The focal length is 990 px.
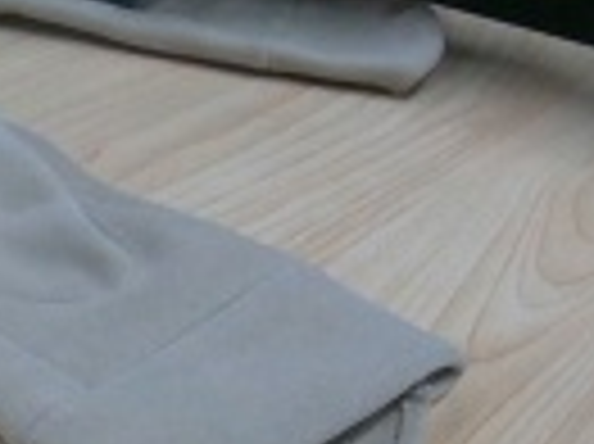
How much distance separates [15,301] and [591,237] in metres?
0.162

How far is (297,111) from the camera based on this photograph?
0.344 meters

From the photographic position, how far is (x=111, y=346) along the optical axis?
21.3cm

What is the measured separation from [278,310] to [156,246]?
38mm

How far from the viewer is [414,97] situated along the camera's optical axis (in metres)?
0.368

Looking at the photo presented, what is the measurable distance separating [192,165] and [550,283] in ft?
0.350

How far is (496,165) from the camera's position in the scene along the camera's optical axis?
32.8 cm

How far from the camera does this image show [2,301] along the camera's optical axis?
0.223 meters

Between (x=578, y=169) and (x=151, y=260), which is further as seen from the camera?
(x=578, y=169)

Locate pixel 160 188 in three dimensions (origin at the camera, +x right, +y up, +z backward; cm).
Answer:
(-4.0, 1.0, -28.4)

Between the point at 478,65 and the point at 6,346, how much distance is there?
0.255 meters

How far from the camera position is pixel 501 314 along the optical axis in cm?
25.1

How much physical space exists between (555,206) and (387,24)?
0.119m

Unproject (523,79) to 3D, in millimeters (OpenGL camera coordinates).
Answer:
(83, 54, -399)

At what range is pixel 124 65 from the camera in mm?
364

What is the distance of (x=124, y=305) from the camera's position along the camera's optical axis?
0.747 feet

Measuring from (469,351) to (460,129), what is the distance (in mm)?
129

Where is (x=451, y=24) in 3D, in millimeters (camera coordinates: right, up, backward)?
(64, 84, -449)

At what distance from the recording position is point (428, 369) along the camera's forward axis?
209 millimetres
